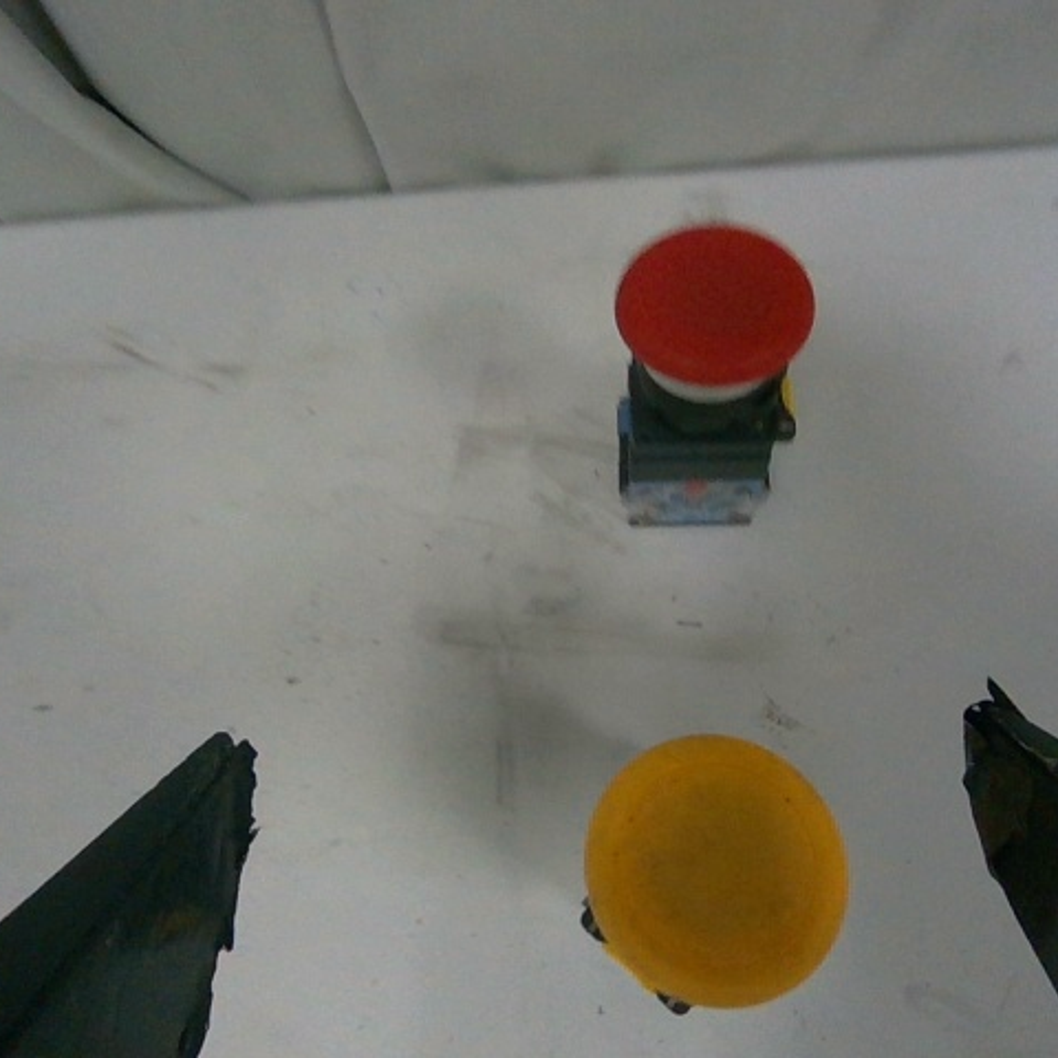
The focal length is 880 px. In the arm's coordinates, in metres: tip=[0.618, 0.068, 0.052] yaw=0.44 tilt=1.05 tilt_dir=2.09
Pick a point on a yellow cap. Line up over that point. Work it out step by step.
Yellow cap: pixel (717, 871)
Going straight down, the gripper lands at: (581, 814)
Gap right in the image ≈ 0.019 m
Gap up in the image ≈ -0.008 m
Image right, in the arm's axes = (cos(yaw), sin(yaw)) = (cos(0.44), sin(0.44)) = (0.905, 0.426)
Image up, in the arm's axes = (-sin(yaw), cos(yaw)) = (-0.426, 0.905)
Move = gap right * image right + gap up * image up = 0.019 * (0.905, 0.426) + (-0.008) * (-0.426, 0.905) = (0.021, 0.001) m
Goal = tip + move = (0.618, 0.068) + (0.021, 0.001) = (0.639, 0.069) m
Length of the move = sqrt(0.021^2 + 0.001^2) = 0.021 m
Lined up already (within 0.02 m)? 0.021 >= 0.02, so no
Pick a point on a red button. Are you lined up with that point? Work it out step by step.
Red button: pixel (710, 364)
Going straight down, the gripper lands at: (581, 814)
Gap right in the image ≈ 0.027 m
Gap up in the image ≈ 0.081 m
Image right, in the arm's axes = (cos(yaw), sin(yaw)) = (cos(0.44), sin(0.44)) = (0.905, 0.426)
Image up, in the arm's axes = (-sin(yaw), cos(yaw)) = (-0.426, 0.905)
Move = gap right * image right + gap up * image up = 0.027 * (0.905, 0.426) + 0.081 * (-0.426, 0.905) = (-0.010, 0.085) m
Goal = tip + move = (0.618, 0.068) + (-0.010, 0.085) = (0.608, 0.153) m
Length of the move = sqrt((-0.010)^2 + 0.085^2) = 0.086 m
Lined up (within 0.02 m)? 0.086 >= 0.02, so no
